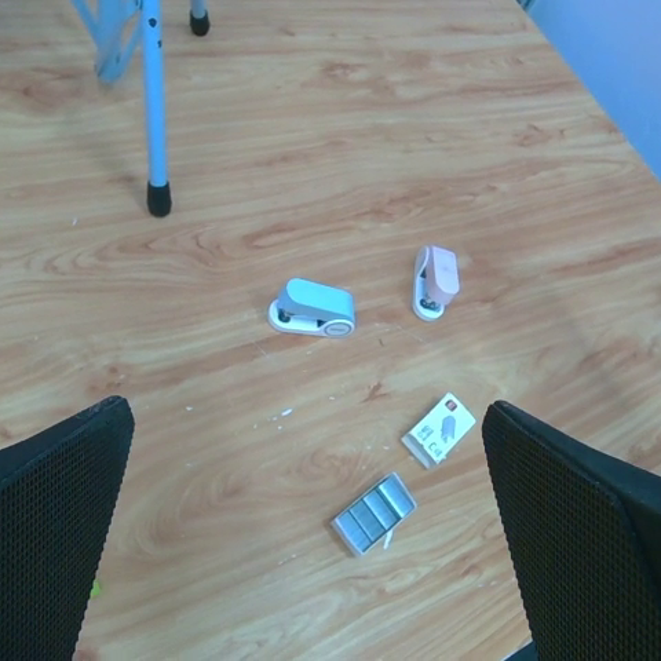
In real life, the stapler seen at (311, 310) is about 6.4 cm long.
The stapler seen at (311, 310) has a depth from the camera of 44.3 cm.
